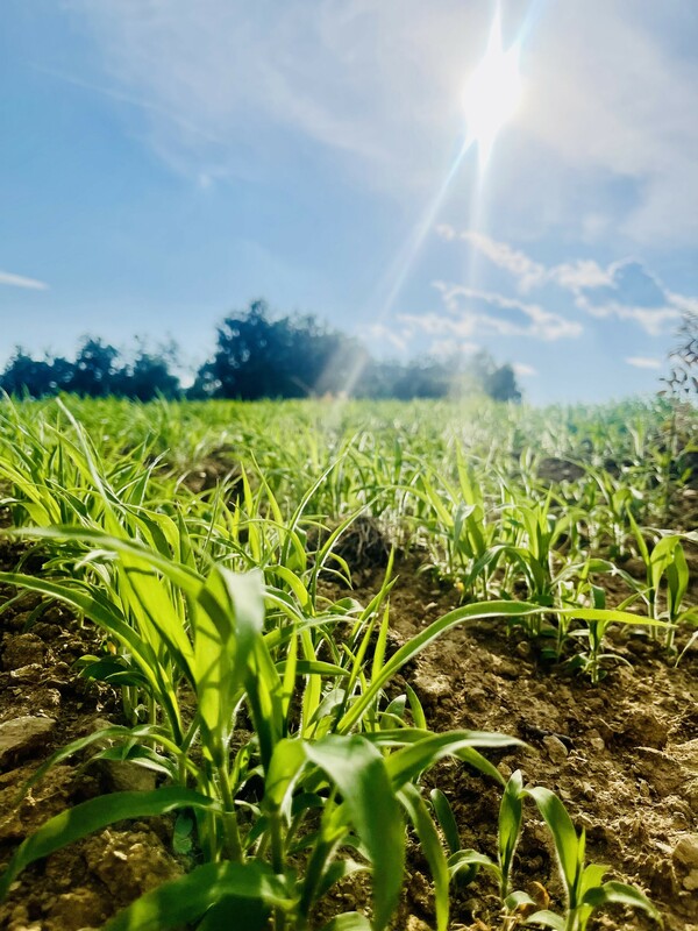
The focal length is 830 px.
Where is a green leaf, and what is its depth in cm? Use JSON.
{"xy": [425, 641], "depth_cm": 40.6}
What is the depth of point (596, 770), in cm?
58.2
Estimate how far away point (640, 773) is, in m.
0.589
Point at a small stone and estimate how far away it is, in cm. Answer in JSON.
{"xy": [126, 776], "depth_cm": 48.2}
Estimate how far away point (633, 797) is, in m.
0.561
